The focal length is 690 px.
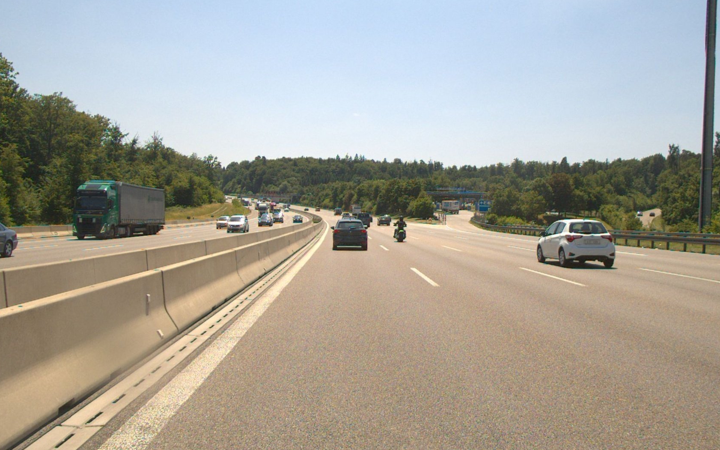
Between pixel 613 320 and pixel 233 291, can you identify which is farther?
pixel 233 291

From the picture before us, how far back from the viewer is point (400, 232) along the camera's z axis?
44.2 m

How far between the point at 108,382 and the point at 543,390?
399 centimetres

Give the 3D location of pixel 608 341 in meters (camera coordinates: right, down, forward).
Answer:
(3.27, 1.46, 9.11)

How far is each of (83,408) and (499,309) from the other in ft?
26.9

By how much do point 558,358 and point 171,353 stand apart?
4.51 metres

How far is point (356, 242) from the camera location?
3167 cm

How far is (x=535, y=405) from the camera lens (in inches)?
232

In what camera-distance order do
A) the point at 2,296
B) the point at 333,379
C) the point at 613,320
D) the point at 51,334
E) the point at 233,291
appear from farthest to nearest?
the point at 233,291
the point at 613,320
the point at 2,296
the point at 333,379
the point at 51,334

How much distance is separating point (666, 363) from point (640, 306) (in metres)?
5.38

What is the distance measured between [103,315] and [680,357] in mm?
6325

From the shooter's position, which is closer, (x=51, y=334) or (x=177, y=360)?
(x=51, y=334)

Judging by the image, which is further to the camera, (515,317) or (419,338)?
(515,317)

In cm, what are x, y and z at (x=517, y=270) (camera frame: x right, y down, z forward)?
(501, 137, 2193)

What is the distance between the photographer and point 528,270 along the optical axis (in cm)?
2179

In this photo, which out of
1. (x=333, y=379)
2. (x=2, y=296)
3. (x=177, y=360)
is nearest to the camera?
(x=333, y=379)

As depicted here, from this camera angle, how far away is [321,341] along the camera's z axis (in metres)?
8.95

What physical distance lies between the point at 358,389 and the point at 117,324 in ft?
8.53

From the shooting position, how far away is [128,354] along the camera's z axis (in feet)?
23.2

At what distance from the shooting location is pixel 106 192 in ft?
165

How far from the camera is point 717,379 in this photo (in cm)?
692

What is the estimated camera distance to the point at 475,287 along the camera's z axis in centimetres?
1647

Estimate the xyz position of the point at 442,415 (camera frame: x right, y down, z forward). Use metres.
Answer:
(0.67, 1.46, 5.60)
